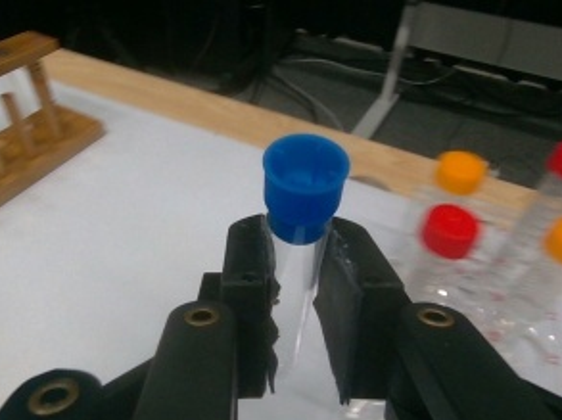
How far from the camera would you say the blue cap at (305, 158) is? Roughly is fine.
approximately 7 cm

